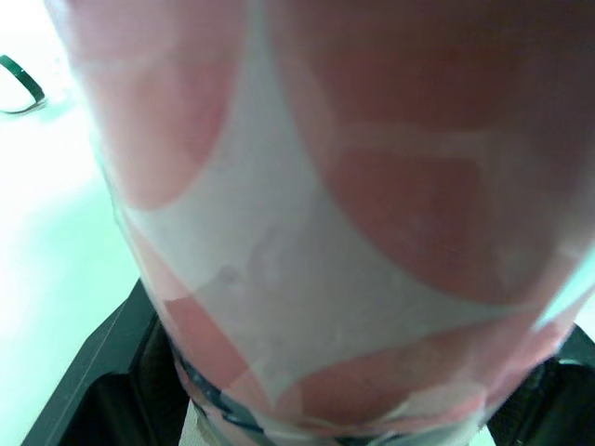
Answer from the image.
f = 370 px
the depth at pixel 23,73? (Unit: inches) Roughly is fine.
Roughly 8 in
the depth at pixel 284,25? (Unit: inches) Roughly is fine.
Roughly 2 in
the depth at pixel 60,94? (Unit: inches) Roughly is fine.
Roughly 8 in
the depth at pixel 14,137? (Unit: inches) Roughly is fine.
Roughly 7 in
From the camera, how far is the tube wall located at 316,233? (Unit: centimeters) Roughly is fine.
Roughly 4 cm
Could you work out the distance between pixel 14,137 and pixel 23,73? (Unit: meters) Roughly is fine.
Roughly 0.06 m
